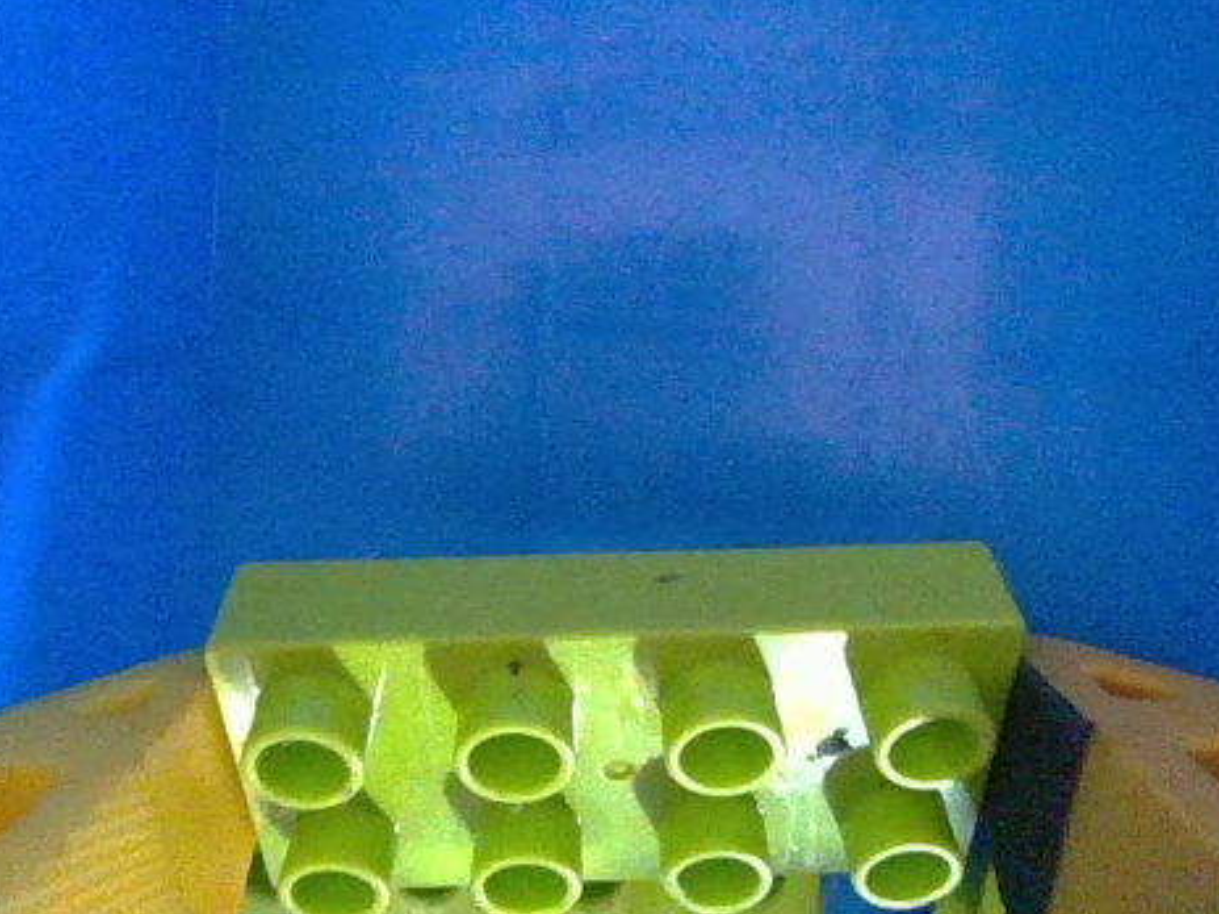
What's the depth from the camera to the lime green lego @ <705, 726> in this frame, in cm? 7.6cm.
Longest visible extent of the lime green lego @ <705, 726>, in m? 0.057m.
